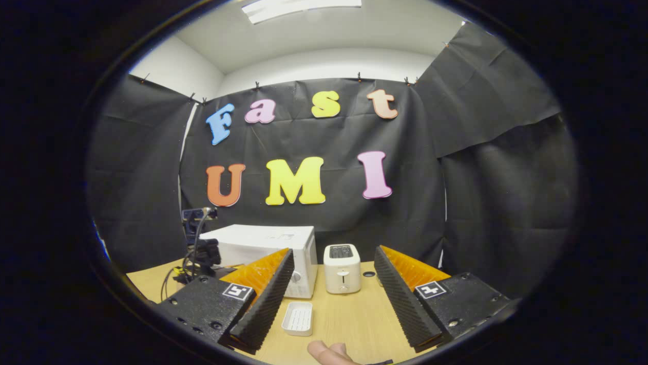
Q1. How far away does the surface at (354, 167) sit from the point where this was shot, in centimeters? Number only.
A1. 93.9

Q2. Is the surface at (400, 142) or the surface at (262, 90) the nearer one?
A2. surface at (400, 142)

Q3. Q: distance between the surface at (354, 167) and the surface at (356, 287), in centimeters? Number only.
A3. 70.7

Q4. How far back from the lens is the surface at (411, 237), in centimeters? Number only.
A4. 83.5

Q5. Find which of the surface at (356, 287) and the surface at (271, 146) lies farther from the camera.
A5. surface at (271, 146)

Q6. How far away from the viewer does the surface at (247, 180) sit, in centimeters? Number only.
A6. 96.0

